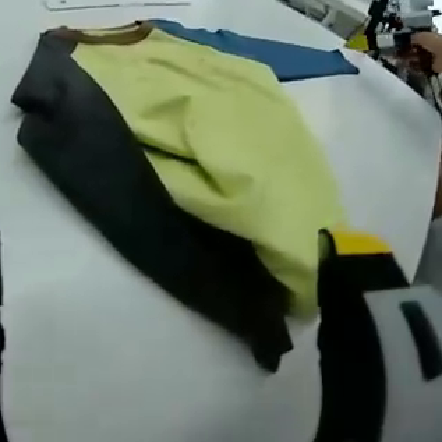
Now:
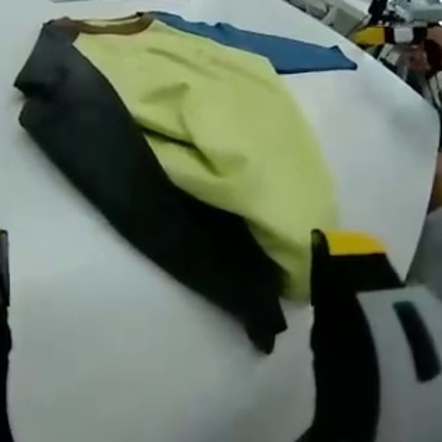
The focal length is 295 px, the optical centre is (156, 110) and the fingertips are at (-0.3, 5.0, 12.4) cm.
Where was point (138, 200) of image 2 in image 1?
[139, 218]
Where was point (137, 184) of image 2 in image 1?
[138, 202]
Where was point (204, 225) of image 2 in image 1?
[210, 248]
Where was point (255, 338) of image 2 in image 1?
[260, 358]
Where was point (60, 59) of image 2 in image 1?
[59, 72]
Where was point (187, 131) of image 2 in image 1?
[189, 148]
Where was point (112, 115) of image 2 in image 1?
[112, 132]
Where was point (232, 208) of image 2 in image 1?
[238, 231]
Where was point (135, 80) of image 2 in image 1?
[135, 93]
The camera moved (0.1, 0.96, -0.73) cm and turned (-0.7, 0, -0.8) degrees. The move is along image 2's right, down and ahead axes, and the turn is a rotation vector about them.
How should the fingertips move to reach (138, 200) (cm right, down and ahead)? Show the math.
Same point in image 1: (139, 218)
Lens distortion: too large to triangulate
Estimated depth ≈ 17.9 cm
Right of the camera ≈ -1.1 cm
Down from the camera ≈ 5.7 cm
From the fingertips = (right, down, depth) - fingertips = (-1.1, 5.7, 17.9) - (-0.3, 5.0, 12.4) = (-0.8, 0.7, 5.5) cm
Would closing now pinch that exact spot? no
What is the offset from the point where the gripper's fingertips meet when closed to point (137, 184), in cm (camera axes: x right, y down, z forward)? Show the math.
Same point in image 1: (138, 202)
Lens distortion: too large to triangulate
Estimated depth ≈ 18.6 cm
Right of the camera = (x - centre x) * depth / focal length = (137 - 156) * 18.6 / 295 = -1.2 cm
Down from the camera = (y - centre y) * depth / focal length = (184 - 110) * 18.6 / 295 = 4.7 cm
From the fingertips = (right, down, depth) - fingertips = (-1.2, 4.7, 18.6) - (-0.3, 5.0, 12.4) = (-0.9, -0.3, 6.2) cm
Would closing now pinch that exact spot? no
